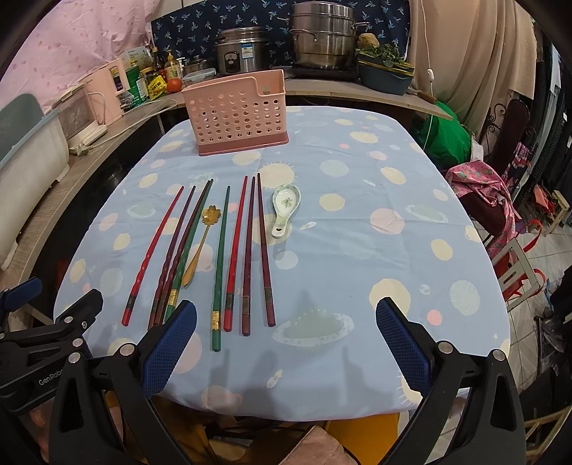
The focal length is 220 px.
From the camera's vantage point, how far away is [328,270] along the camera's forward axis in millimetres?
236

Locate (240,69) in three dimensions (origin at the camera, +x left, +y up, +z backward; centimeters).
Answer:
(21.1, 75.6, -75.3)

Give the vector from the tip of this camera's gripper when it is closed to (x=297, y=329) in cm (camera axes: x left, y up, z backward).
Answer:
(-0.9, -4.8, -6.8)

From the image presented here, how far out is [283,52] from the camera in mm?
920

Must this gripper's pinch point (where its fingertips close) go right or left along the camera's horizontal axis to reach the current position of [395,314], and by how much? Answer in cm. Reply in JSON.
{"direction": "right", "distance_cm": 4.8}

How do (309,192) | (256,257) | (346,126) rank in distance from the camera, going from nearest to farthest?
(256,257) < (309,192) < (346,126)

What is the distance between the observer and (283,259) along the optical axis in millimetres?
248

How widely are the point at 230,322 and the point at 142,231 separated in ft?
0.69

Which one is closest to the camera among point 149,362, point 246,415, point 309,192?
point 149,362

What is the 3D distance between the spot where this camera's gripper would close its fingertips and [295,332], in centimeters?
8.3

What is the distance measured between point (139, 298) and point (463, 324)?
1.252 feet

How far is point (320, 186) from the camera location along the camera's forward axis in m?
0.32

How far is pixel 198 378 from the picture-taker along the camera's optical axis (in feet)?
0.55

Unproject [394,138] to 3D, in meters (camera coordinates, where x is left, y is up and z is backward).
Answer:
(-0.252, 0.239, -0.438)

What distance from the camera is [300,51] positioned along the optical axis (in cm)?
66.1

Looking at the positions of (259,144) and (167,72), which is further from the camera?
(167,72)

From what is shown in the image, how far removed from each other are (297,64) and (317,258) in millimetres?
915

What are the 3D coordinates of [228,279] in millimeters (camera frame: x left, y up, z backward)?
(65, -43, -233)

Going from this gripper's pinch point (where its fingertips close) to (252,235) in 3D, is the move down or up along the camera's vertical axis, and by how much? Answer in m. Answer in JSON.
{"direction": "up", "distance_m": 0.043}

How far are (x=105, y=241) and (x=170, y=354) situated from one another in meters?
0.33

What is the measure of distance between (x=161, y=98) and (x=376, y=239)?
105.5cm

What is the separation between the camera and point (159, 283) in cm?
23.0

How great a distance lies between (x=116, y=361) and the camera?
53 mm

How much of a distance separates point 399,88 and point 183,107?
34.52 inches

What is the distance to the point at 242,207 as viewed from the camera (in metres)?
0.30

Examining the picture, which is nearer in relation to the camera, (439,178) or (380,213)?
(380,213)
